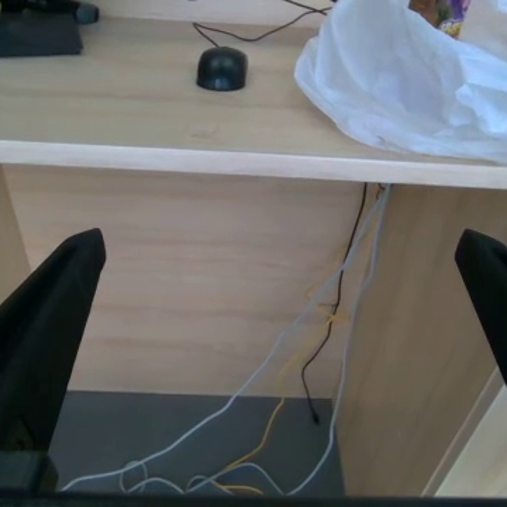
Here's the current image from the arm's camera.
3D distance between the white shopping bag seen at [502, 96] and the black mouse seen at [224, 61] = 28.4 centimeters
the black mouse seen at [224, 61] camera depth = 47.5 centimeters
sensor-to-white shopping bag seen at [502, 96] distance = 28.8 centimeters
